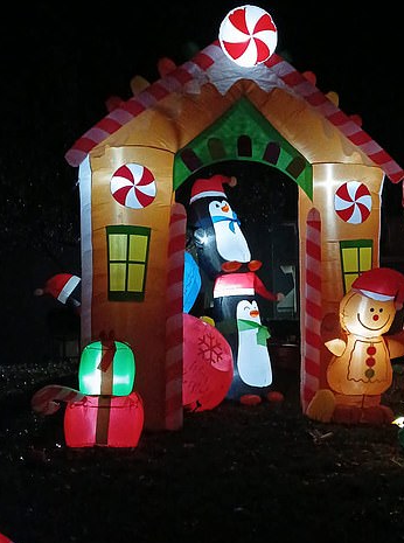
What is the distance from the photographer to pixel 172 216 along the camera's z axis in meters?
8.33

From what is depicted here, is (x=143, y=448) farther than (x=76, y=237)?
No

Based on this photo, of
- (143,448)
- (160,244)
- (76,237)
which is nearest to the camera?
(143,448)

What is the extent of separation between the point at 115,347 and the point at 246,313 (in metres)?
3.34

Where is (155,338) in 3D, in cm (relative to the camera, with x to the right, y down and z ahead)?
(-49, 71, 806)

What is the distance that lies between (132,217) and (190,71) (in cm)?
179

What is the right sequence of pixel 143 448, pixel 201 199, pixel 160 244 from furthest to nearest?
pixel 201 199 > pixel 160 244 > pixel 143 448

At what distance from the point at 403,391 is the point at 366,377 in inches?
81.8

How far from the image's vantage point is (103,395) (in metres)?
6.85

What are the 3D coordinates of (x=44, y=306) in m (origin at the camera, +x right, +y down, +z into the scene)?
(-4.29, 0.97, 21.13)

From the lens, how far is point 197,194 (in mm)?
10651

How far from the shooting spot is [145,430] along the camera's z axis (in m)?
7.81

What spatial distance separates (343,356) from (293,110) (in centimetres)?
295

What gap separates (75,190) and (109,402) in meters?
10.6

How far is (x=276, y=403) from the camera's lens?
943cm

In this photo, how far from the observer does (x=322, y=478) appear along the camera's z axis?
5825mm

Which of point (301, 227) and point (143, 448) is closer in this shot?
point (143, 448)

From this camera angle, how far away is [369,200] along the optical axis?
350 inches

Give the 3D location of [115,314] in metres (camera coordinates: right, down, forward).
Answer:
(-0.91, 0.46, 8.08)

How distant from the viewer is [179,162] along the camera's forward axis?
28.8ft

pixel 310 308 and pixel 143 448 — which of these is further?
pixel 310 308

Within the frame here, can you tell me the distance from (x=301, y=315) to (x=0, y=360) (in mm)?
13475

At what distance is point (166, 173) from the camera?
844cm
